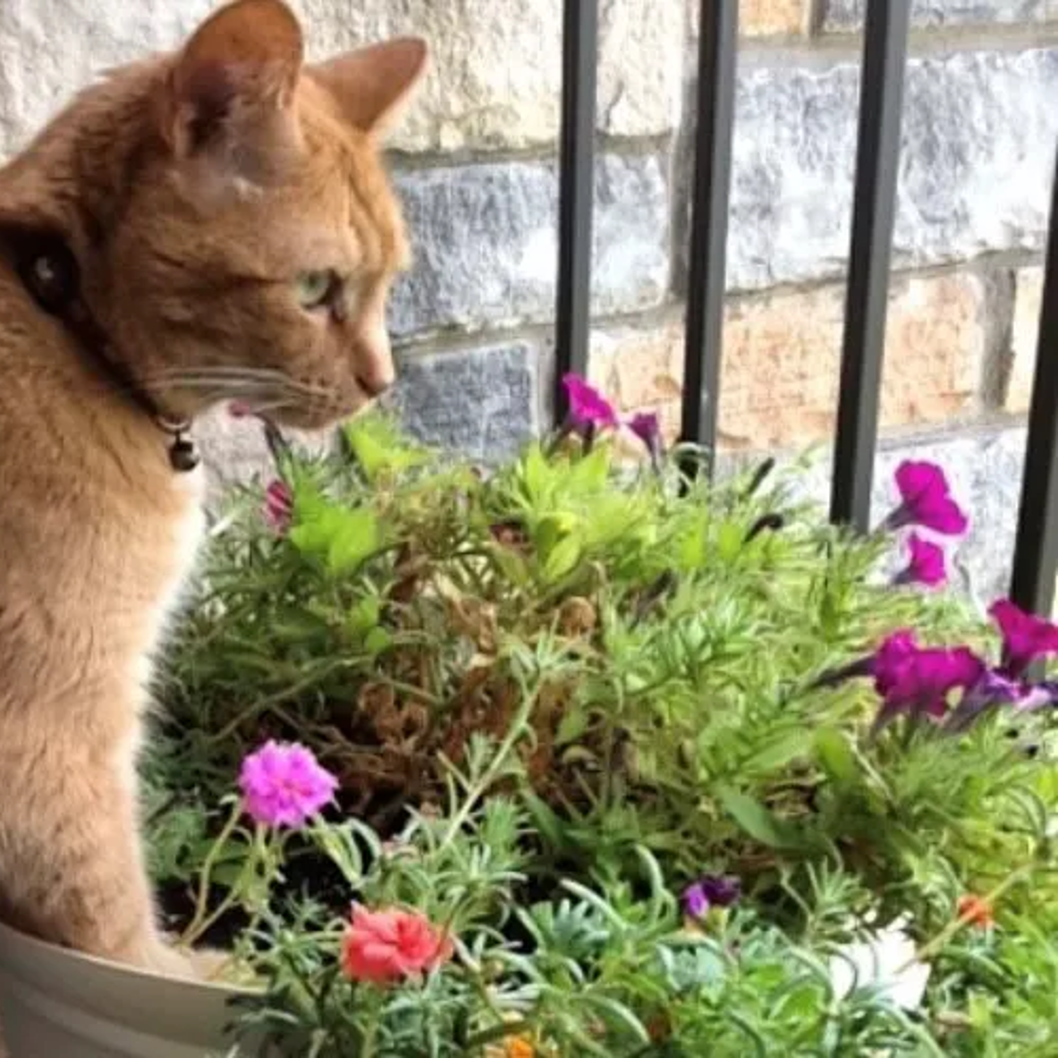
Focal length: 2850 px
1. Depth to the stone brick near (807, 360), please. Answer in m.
~1.614 m
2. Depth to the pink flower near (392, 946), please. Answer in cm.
~98.1 cm
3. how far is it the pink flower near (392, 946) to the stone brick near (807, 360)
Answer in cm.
~72.7 cm
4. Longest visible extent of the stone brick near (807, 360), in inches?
~8.8 in
